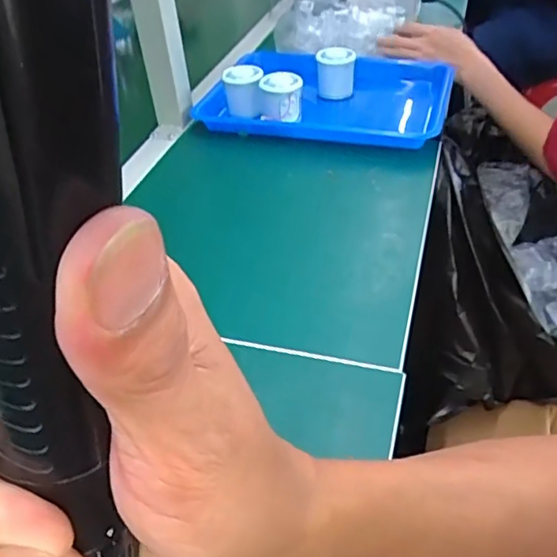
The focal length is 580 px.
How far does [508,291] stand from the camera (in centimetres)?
78.7

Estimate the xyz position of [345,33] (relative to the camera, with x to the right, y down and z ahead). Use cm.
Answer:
(10.7, -38.9, 92.6)

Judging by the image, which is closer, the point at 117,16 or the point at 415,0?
the point at 117,16

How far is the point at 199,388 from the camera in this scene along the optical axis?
12.4 cm

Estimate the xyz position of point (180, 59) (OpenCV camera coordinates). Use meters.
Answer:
(-0.129, -0.288, 0.767)

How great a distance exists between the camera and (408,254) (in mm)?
579

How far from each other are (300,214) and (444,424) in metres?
0.470

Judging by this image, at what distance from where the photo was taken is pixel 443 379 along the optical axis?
32.81 inches

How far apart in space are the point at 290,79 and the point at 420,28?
256 millimetres

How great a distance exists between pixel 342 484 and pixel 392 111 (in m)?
0.841

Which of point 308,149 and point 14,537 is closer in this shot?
point 14,537

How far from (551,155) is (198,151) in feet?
1.507

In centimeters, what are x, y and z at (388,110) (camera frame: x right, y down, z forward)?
(17.9, -27.4, 94.8)

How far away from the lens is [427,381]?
2.748 ft

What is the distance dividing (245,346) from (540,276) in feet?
1.927

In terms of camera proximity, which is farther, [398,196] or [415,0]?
[415,0]

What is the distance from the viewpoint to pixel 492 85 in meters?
0.853

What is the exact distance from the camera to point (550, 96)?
158.2 cm

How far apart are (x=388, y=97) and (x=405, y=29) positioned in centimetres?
11.4

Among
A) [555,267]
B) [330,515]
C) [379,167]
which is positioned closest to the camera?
[330,515]

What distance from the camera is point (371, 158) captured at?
73.0 cm

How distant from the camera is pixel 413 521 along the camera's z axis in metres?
0.209

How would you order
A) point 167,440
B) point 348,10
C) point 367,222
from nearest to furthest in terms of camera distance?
1. point 167,440
2. point 367,222
3. point 348,10
